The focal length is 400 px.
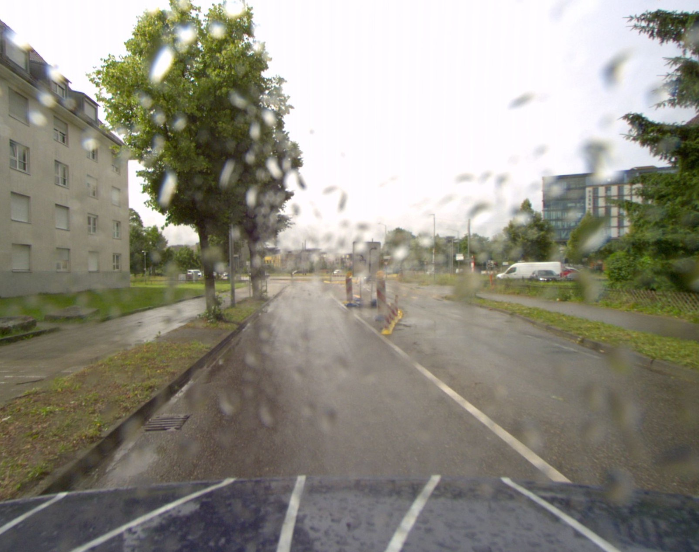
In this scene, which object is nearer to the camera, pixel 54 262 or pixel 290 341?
pixel 290 341

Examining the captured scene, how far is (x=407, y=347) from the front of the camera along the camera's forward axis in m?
9.11

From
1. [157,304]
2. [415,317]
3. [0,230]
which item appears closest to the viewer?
[415,317]

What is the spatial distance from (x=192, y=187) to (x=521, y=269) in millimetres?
47391

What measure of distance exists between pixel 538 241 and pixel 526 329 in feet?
238

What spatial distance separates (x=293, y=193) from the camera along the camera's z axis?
811 inches

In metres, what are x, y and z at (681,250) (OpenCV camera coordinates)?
(10.31, -0.79, 14.04)

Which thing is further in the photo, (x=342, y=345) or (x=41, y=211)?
(x=41, y=211)

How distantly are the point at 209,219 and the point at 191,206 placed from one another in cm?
91

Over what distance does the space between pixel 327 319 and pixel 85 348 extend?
7749 mm

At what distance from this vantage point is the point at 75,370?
593 centimetres

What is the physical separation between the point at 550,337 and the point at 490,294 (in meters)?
14.9

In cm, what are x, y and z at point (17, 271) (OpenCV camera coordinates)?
(-1769, -26, 1905)

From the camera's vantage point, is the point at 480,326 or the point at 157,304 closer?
the point at 480,326

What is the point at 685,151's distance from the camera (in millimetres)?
13643

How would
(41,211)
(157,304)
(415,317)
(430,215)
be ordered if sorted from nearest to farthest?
(415,317) < (157,304) < (41,211) < (430,215)

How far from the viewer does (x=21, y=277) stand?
755 inches

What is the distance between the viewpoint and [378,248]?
18.2 m

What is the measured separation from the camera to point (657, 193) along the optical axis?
53.7 ft

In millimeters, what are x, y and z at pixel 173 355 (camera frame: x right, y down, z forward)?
(-3399, 1505, 7188)

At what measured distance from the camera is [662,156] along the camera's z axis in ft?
45.5

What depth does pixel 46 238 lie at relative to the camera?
2131cm

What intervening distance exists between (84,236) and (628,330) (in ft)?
96.5
